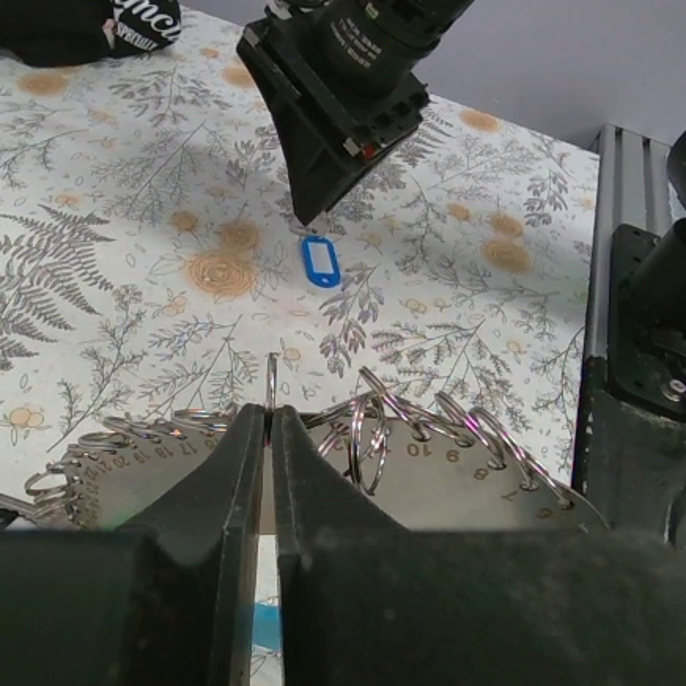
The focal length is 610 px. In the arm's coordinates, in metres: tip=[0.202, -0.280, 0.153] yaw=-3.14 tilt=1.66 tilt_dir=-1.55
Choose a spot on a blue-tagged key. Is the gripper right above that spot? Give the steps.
Blue-tagged key: pixel (317, 249)
Going straight down, the gripper lands at: (208, 627)
Gap right in the image ~ 0.053 m
Gap up in the image ~ 0.250 m
Image right, in the arm's axes = (cos(yaw), sin(yaw)) = (cos(-3.14), sin(-3.14)) = (-1.000, -0.002)
Image up, in the arm's axes = (-sin(yaw), cos(yaw)) = (0.002, -1.000)
Move = gap right * image right + gap up * image up = 0.053 * (-1.000, -0.002) + 0.250 * (0.002, -1.000) = (-0.052, -0.250) m
Goal = tip + move = (0.202, -0.280) + (-0.052, -0.250) = (0.150, -0.530) m
Distance to move = sqrt((-0.052)**2 + (-0.250)**2) = 0.255 m
Lined up (within 0.02 m)? 0.255 >= 0.02, so no
